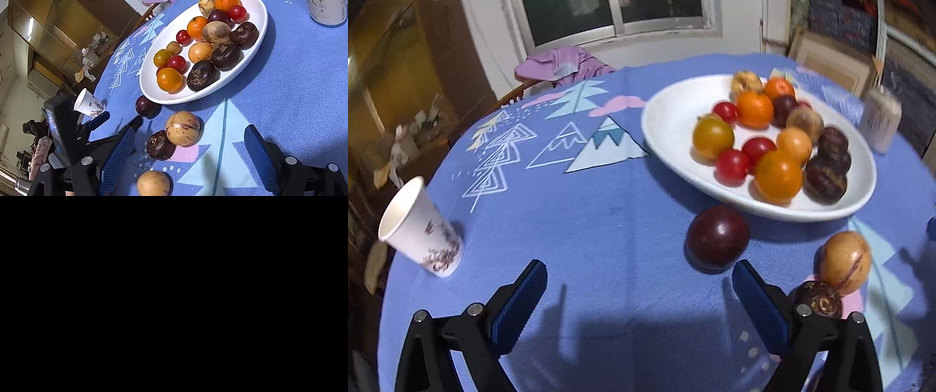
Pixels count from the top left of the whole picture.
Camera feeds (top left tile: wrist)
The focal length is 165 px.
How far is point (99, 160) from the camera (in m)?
0.072
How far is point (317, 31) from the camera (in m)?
0.165
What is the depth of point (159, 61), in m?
0.293
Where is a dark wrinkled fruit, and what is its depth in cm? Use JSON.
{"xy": [160, 145], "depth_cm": 20.3}
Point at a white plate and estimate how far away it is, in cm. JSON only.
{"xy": [253, 51], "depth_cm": 17.3}
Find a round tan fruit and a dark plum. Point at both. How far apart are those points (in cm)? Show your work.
Round tan fruit: pixel (154, 186), depth: about 16.5 cm
Dark plum: pixel (147, 106), depth: about 26.4 cm
Difference across the image: about 8.9 cm
Depth difference = 26.4 - 16.5 = 9.9 cm
Straight-line distance = sqrt(difference across the image^2 + depth difference^2) = sqrt(8.9^2 + 9.9^2) = 13.3 cm
